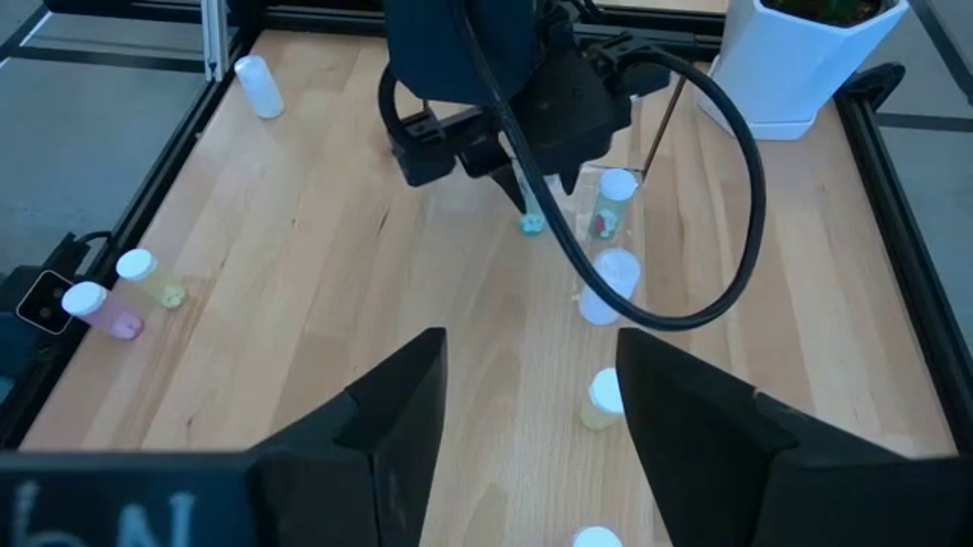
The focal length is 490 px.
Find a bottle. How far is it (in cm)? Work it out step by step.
Position in the image: (88, 303)
Edges: (68, 290), (141, 330)
Span in pixels = sqrt((141 - 68)^2 + (330 - 290)^2) = 83 px
True span ≈ 6.4 cm
Depth = focal length * true span / span in pixels = 490 * 6.4 / 83 = 37.8 cm
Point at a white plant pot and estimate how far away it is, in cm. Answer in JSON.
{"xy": [788, 60], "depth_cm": 45.0}
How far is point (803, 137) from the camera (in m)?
0.54
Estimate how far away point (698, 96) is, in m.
0.57
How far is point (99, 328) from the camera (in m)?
0.43
